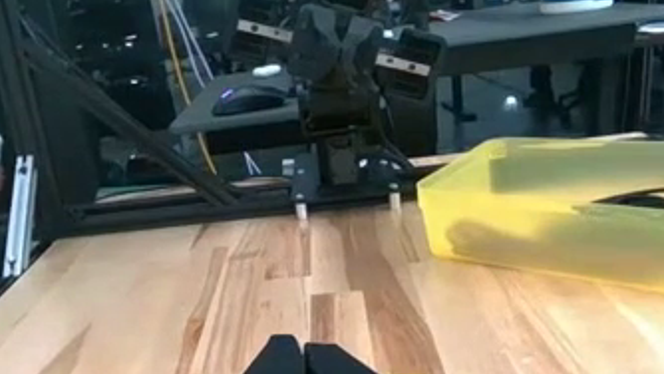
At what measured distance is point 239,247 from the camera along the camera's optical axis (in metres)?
0.696

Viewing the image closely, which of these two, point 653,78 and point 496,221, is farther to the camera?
point 653,78

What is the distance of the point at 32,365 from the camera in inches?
19.03

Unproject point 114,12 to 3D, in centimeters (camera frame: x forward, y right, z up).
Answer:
(376.3, -128.6, 102.0)

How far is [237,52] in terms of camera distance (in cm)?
58.1

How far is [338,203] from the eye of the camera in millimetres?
778

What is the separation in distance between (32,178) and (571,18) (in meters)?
0.863

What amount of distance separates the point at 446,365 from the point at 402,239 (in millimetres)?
242

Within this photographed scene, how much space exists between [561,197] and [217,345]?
0.421 meters

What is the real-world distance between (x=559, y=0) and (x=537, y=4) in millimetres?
41

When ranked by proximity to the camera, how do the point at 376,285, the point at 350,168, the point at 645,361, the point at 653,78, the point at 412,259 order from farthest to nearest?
the point at 653,78 > the point at 350,168 > the point at 412,259 > the point at 376,285 > the point at 645,361

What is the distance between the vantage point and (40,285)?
64.8 centimetres

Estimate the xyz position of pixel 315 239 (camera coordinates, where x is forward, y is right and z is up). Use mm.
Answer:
(701, -20, -58)

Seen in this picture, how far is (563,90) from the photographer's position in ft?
12.309

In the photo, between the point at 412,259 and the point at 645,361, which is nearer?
the point at 645,361

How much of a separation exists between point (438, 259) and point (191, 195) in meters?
0.346

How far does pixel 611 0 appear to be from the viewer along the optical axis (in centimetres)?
115.7

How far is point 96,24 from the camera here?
12.328ft

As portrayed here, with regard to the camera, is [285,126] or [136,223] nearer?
[136,223]

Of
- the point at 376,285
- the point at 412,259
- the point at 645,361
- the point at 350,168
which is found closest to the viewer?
the point at 645,361

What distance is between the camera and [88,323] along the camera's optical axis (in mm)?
547

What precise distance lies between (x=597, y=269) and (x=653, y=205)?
155 mm

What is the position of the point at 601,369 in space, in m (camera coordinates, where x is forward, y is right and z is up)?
(0.428, 0.170, -0.117)
